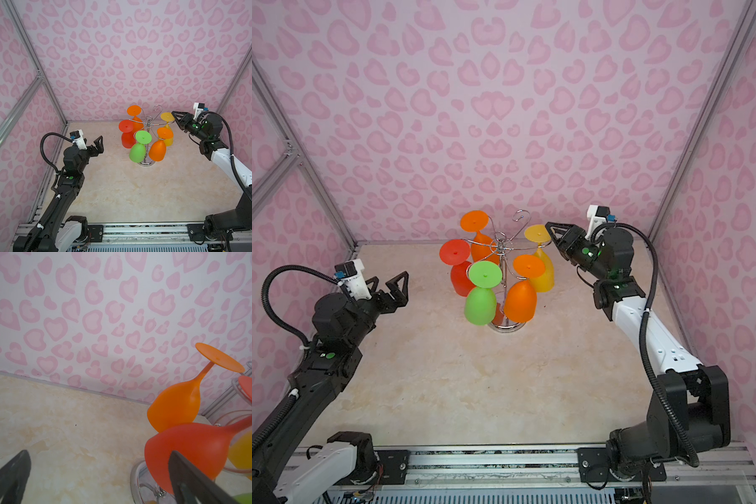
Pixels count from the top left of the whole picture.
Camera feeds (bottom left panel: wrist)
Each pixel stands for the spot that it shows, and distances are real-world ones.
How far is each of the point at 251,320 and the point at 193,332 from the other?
0.743 ft

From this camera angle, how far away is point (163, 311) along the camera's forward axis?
1.671 ft

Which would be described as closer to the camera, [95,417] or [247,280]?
[95,417]

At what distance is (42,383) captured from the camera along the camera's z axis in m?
0.458

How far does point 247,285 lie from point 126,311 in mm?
414

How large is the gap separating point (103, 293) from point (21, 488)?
452 mm

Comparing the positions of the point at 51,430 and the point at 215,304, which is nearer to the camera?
the point at 51,430

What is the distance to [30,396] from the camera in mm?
397

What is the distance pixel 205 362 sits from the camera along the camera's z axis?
70.6cm

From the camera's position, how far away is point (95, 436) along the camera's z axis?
417mm

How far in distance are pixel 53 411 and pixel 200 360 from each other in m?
0.634

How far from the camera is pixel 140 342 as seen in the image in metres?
0.546

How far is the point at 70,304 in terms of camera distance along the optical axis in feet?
1.300

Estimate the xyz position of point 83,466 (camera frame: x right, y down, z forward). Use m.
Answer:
(-0.107, 0.205, 0.336)

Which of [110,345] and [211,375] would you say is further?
[211,375]

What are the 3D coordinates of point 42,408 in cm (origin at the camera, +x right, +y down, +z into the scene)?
(-25.4, 8.7, 38.9)

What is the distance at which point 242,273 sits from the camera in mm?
531
